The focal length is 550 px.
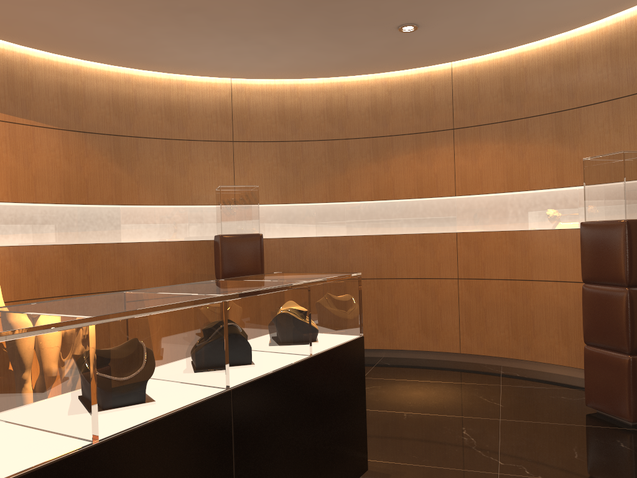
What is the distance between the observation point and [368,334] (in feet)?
21.4

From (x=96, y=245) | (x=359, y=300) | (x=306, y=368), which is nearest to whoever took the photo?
(x=306, y=368)

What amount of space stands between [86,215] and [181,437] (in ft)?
14.2

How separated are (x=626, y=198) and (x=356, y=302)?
7.42ft

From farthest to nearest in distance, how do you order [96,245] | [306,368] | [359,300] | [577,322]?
[96,245] > [577,322] > [359,300] > [306,368]

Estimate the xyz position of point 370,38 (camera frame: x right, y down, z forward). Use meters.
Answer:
(0.49, -1.90, 5.24)

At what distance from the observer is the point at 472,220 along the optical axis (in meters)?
6.04

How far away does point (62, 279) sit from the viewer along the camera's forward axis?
216 inches

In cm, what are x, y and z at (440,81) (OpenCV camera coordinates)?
(137, -177, 620)

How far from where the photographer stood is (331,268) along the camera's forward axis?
658 cm

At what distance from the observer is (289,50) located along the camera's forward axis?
217 inches

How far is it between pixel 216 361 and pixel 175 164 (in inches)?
177

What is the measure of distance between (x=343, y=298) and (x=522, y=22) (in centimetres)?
341

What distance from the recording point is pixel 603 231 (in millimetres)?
4139

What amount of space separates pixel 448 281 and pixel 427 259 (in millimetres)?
336

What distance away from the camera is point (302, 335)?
2664mm

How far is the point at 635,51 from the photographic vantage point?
4.77 metres

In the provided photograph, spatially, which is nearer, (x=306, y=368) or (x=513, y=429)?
(x=306, y=368)

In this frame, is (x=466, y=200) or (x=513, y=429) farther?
(x=466, y=200)

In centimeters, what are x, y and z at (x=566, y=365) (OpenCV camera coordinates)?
(243, 123, 541)

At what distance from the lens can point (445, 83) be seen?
6170 millimetres

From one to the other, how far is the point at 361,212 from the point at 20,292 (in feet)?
12.0

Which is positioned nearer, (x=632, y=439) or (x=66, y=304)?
(x=66, y=304)
